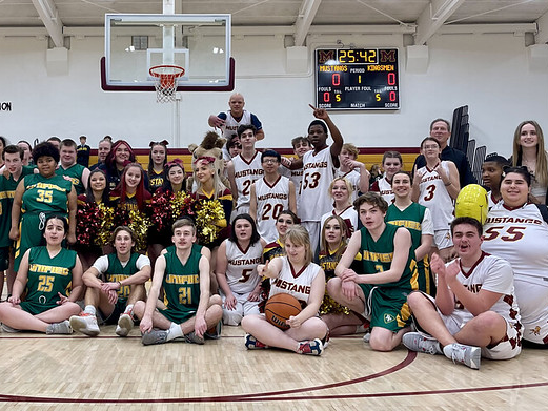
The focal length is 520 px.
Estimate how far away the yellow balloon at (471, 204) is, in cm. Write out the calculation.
Opposite edges: (479, 185), (479, 223)
Actual size ≈ 28.8 cm
Apparent size = 223 − 185 = 38 px
Depth = focal length × actual size ÷ apparent size = 520 × 28.8 ÷ 38 = 394.1 cm
